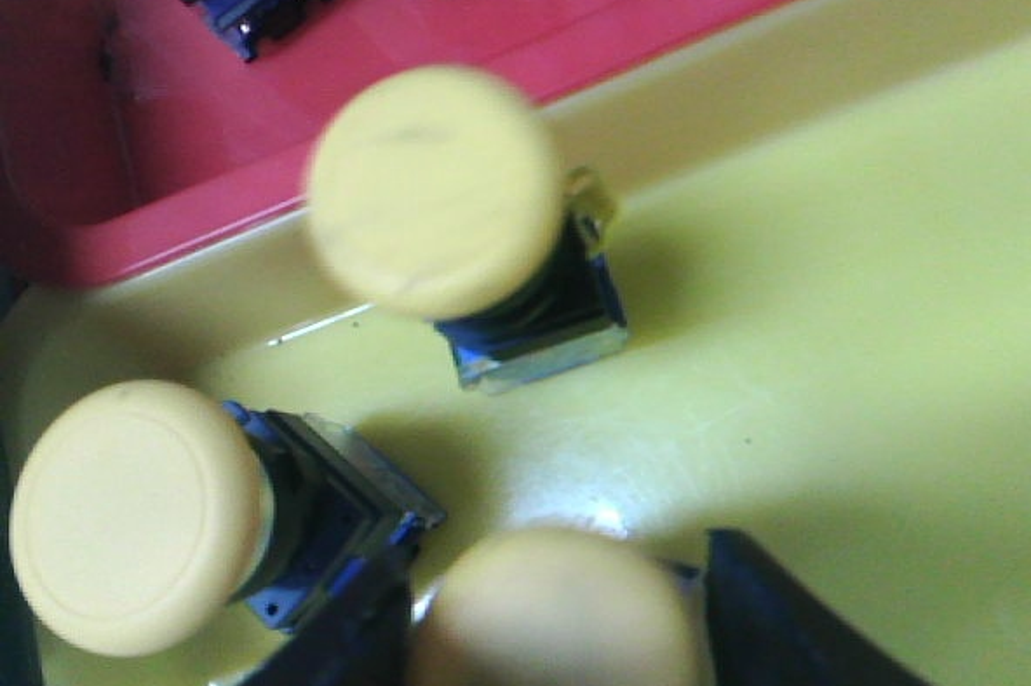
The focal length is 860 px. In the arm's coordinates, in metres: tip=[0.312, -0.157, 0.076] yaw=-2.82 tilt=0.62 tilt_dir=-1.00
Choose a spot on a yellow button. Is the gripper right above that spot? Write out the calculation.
Yellow button: pixel (558, 667)
Going straight down, the gripper lands at: (573, 607)
Gap right in the image ≈ 0.003 m
Gap up in the image ≈ -0.005 m
Image right, in the arm's axes = (cos(yaw), sin(yaw)) = (cos(-2.82), sin(-2.82)) = (-0.949, -0.316)
Image up, in the arm's axes = (-sin(yaw), cos(yaw)) = (0.316, -0.949)
Move = gap right × image right + gap up × image up = 0.003 × (-0.949, -0.316) + (-0.005) × (0.316, -0.949) = (-0.004, 0.004) m
Goal = tip + move = (0.312, -0.157) + (-0.004, 0.004) = (0.308, -0.153) m
Length of the move = √((-0.004)² + 0.004²) = 0.006 m
Lined up (within 0.02 m)? 0.006 < 0.02, so yes
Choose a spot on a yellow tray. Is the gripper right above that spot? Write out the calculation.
Yellow tray: pixel (906, 356)
Going straight down, the gripper lands at: (573, 607)
Gap right in the image ≈ 0.060 m
Gap up in the image ≈ 0.047 m
Image right, in the arm's axes = (cos(yaw), sin(yaw)) = (cos(-2.82), sin(-2.82)) = (-0.949, -0.316)
Image up, in the arm's axes = (-sin(yaw), cos(yaw)) = (0.316, -0.949)
Move = gap right × image right + gap up × image up = 0.060 × (-0.949, -0.316) + 0.047 × (0.316, -0.949) = (-0.042, -0.064) m
Goal = tip + move = (0.312, -0.157) + (-0.042, -0.064) = (0.270, -0.221) m
Length of the move = √((-0.042)² + (-0.064)²) = 0.077 m
Lined up (within 0.02 m)? 0.077 ≥ 0.02, so no
